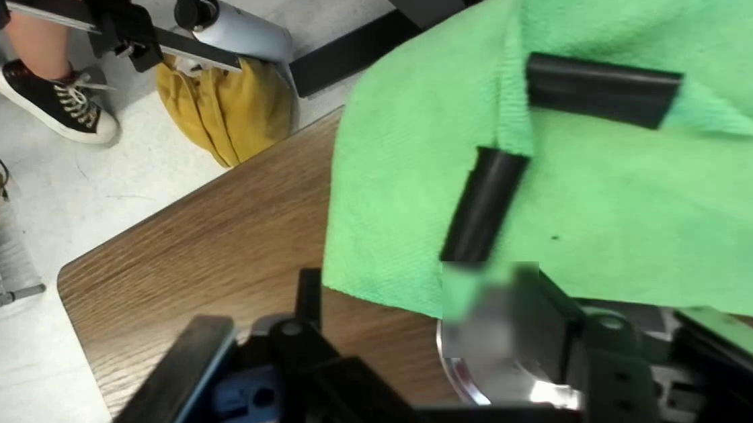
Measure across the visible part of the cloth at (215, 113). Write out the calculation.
Physical size ≈ 23.2 cm
Endpoints: (170, 116), (291, 109)
Apparent size = √((291 − 170)² + (116 − 109)²) = 121 px
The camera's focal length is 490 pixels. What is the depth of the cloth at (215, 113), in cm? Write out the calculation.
Depth = focal length × physical size / apparent size = 490 × 23.2 / 121 = 94.0 cm
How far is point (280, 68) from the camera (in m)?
0.97
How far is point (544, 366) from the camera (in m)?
0.15
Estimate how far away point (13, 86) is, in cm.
98.2
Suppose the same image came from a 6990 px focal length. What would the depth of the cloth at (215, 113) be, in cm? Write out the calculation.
Depth = focal length × physical size / apparent size = 6990 × 23.2 / 121 = 1340.2 cm
